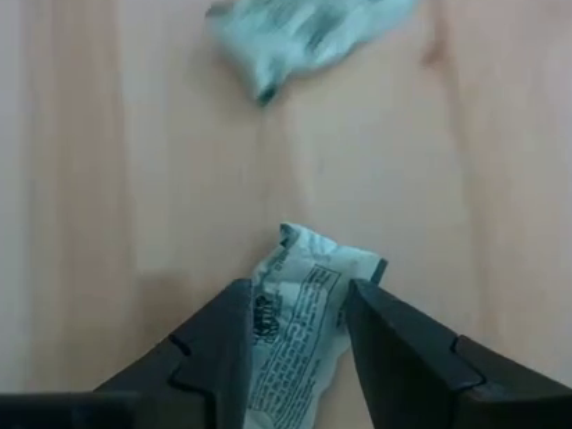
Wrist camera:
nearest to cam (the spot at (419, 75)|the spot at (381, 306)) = the spot at (381, 306)
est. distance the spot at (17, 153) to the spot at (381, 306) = 3.7 in
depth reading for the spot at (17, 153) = 4.3 in
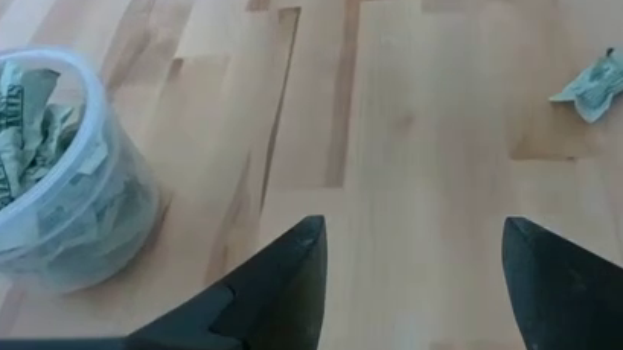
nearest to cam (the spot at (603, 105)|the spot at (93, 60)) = the spot at (603, 105)
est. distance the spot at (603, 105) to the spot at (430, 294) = 5.5 in
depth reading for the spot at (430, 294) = 8.7 in
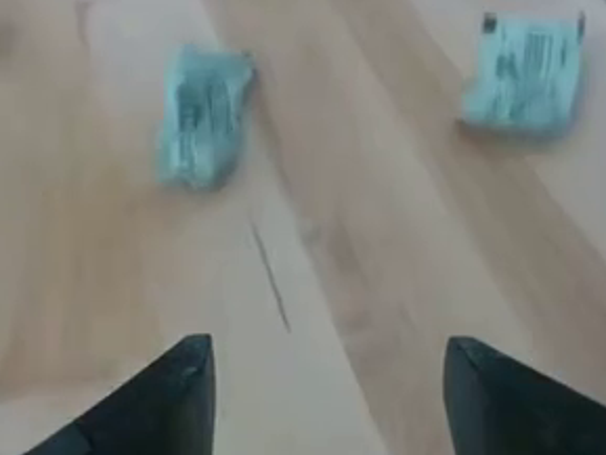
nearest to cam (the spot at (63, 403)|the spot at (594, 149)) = the spot at (63, 403)
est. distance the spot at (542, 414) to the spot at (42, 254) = 5.8 in
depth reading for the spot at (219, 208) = 7.7 in
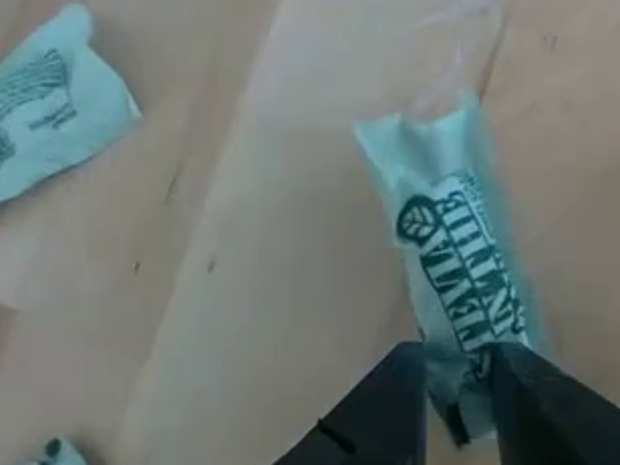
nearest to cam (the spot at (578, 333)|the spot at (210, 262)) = the spot at (578, 333)
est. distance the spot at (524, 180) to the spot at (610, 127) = 0.7 in
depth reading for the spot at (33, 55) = 5.7 in
